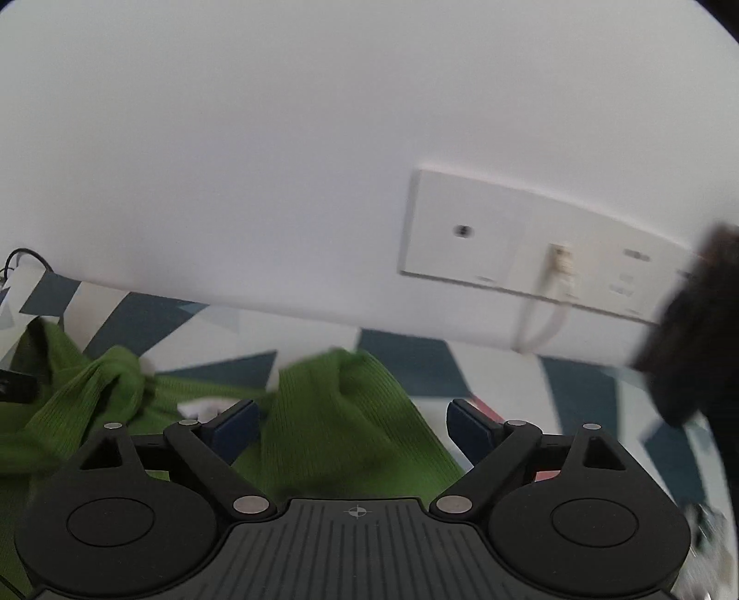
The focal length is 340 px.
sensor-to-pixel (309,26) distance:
0.16 metres
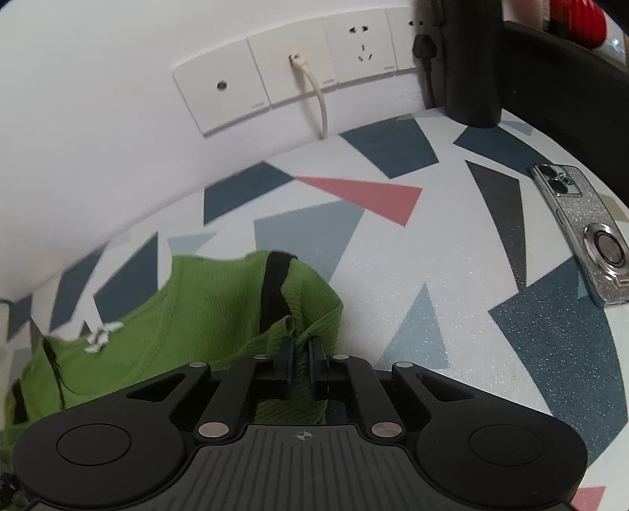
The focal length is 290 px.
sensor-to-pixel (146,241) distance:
0.31 metres
